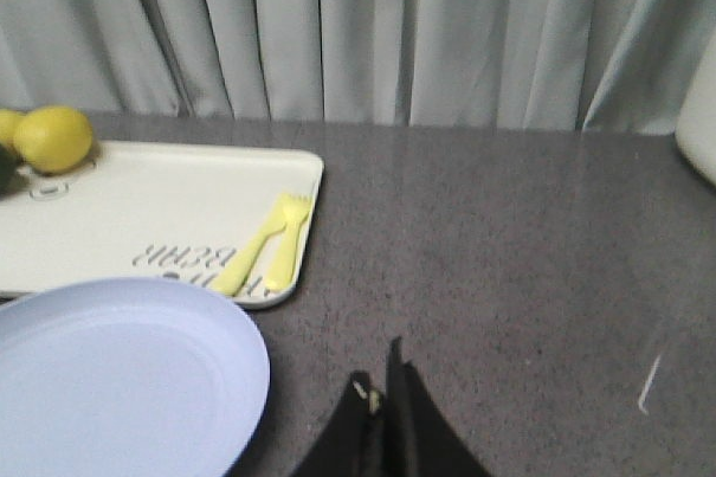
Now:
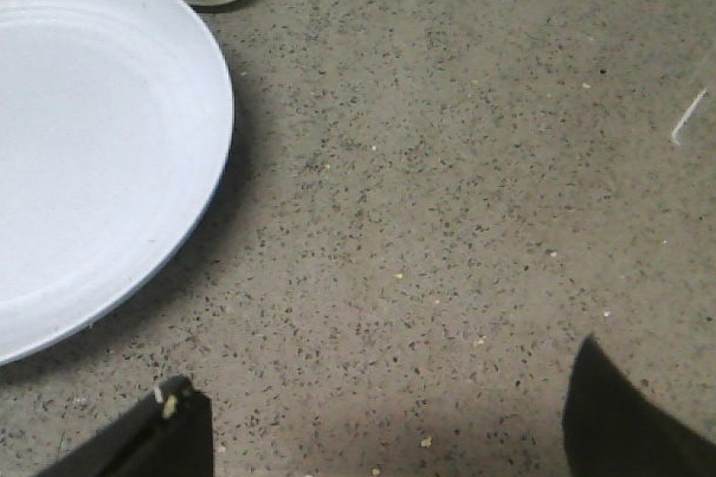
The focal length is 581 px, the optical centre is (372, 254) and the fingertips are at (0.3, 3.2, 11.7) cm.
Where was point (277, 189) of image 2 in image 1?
[294, 437]
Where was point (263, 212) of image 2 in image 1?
[283, 456]
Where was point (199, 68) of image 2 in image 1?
[244, 350]
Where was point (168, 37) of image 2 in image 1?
[224, 329]
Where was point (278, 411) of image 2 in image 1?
out of view
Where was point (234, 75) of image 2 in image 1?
[268, 354]
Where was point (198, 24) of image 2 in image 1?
[246, 319]
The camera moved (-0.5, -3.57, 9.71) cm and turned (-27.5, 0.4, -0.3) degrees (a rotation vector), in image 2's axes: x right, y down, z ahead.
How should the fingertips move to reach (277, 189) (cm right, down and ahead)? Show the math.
Same point in image 1: (294, 437)
Lens distortion: small
Corrected for the turn = (294, 437) rotated by (27.5, -0.4, 0.3) degrees = (292, 151)
Parallax in y = 151 − 189 = -38 px
Pixels from centre = 151 − 254 = -103 px
Depth = (focal length × move down − pixels from centre × move ahead) ÷ parallax = (581 × (-3.57) − (-103) × 9.71) ÷ (-38) = (-2074.17 − (-1000.13)) ÷ (-38) = -1074.04 ÷ (-38) = 28.3 cm
Right of the camera = (x − centre x) × depth ÷ focal length = (277 − 372) × 28.3 ÷ 581 = -4.6 cm
Down from the camera = (y − centre y) × depth ÷ focal length = (189 − 254) × 28.3 ÷ 581 = -3.2 cm
From the fingertips = (right, down, depth) − fingertips = (-4.6, -3.2, 28.3) − (0.3, 3.2, 11.7) = (-4.9, -6.4, 16.6) cm
Between the fingers? no
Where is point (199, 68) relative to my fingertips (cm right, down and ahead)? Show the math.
Same point in image 1: (244, 350)
Lens distortion: small
Corrected for the turn = (244, 350) rotated by (27.5, -0.4, 0.3) degrees = (235, 63)
Parallax in x = 235 − 199 = 36 px
Pixels from centre = 235 − 372 = -137 px
Depth = (focal length × move right − pixels from centre × move ahead) ÷ parallax = (581 × (-0.5) − (-137) × 9.71) ÷ 36 = (-290.5 − (-1330.27)) ÷ 36 = 1039.77 ÷ 36 = 28.9 cm
Right of the camera = (x − centre x) × depth ÷ focal length = (199 − 372) × 28.9 ÷ 581 = -8.6 cm
Down from the camera = (y − centre y) × depth ÷ focal length = (68 − 254) × 28.9 ÷ 581 = -9.3 cm
From the fingertips = (right, down, depth) − fingertips = (-8.6, -9.3, 28.9) − (0.3, 3.2, 11.7) = (-8.9, -12.5, 17.2) cm
Between the fingers? no
